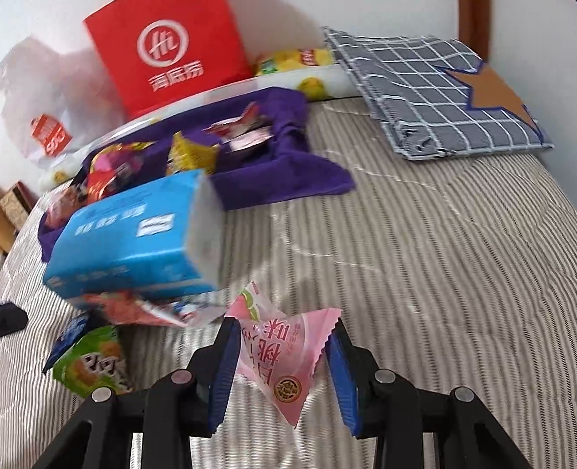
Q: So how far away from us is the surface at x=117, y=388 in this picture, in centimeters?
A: 12.7 centimeters from the camera.
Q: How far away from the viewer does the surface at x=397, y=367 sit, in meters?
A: Depth: 0.137 meters.
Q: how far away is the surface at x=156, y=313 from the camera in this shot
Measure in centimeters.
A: It's 16.1 centimeters away.
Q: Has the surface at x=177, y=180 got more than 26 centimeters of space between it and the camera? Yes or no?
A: no
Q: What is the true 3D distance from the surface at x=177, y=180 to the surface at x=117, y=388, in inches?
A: It comes to 6.1 inches.
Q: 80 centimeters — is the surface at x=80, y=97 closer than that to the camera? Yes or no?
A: yes
